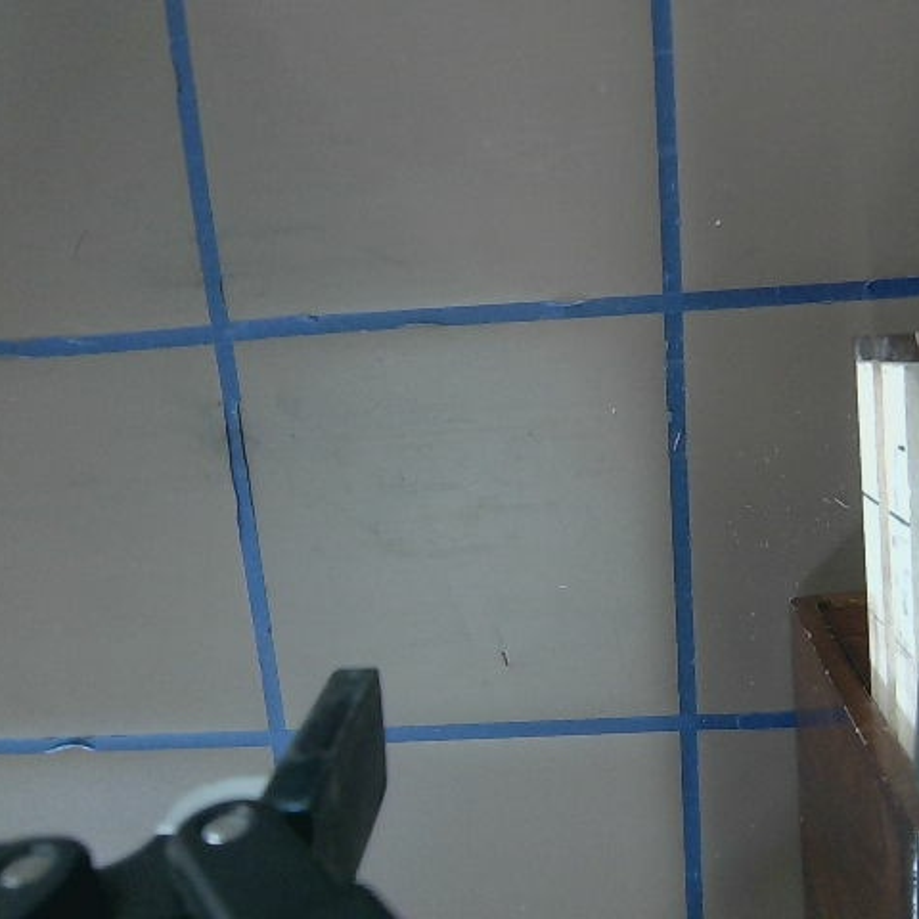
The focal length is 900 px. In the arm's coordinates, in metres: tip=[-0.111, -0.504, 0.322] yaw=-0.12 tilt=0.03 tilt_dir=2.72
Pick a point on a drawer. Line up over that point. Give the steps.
Drawer: pixel (895, 517)
Spot straight below the gripper: (636, 409)
Offset right in the image ≈ 0.091 m
Offset up in the image ≈ -0.017 m
Image right, in the arm's axes = (cos(yaw), sin(yaw)) = (cos(-0.12), sin(-0.12)) = (0.993, -0.120)
Image up, in the arm's axes = (-sin(yaw), cos(yaw)) = (0.120, 0.993)
Move = offset right × image right + offset up × image up = 0.091 × (0.993, -0.120) + (-0.017) × (0.120, 0.993) = (0.088, -0.028) m
Target = tip + move = (-0.111, -0.504) + (0.088, -0.028) = (-0.023, -0.532) m
Distance to move = √(0.088² + (-0.028)²) = 0.092 m
Already lined up (within 0.02 m)? 0.092 ≥ 0.02, so no
